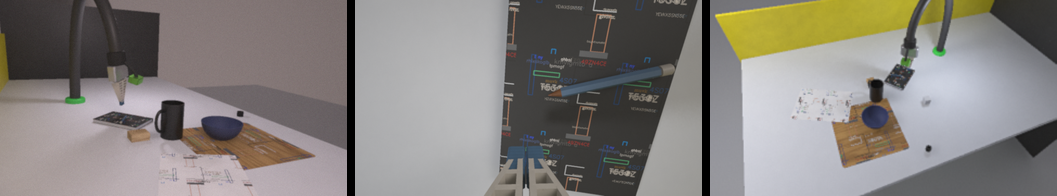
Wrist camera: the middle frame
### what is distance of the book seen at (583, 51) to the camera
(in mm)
125 mm.

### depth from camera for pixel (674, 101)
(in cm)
14.1 cm.

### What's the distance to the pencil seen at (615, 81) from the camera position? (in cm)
12.1 cm.

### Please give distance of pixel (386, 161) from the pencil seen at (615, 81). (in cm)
24.2 cm.

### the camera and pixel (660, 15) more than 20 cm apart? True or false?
False.

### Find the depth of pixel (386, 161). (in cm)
18.5 cm.

